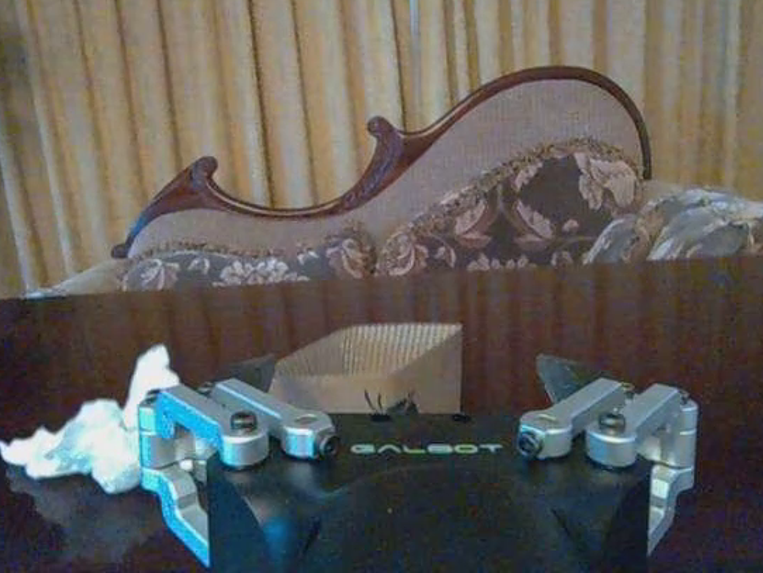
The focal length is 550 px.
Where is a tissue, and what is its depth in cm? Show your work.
Location: (93, 438)
Edges: (84, 403), (135, 485)
Apparent size = √((135 - 84)² + (485 - 403)²) = 97 px
Actual size ≈ 4.5 cm
Depth = focal length × actual size / apparent size = 550 × 4.5 / 97 = 25.5 cm
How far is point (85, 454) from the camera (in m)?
0.249
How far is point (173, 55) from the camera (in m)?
2.179
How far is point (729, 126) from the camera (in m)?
2.122
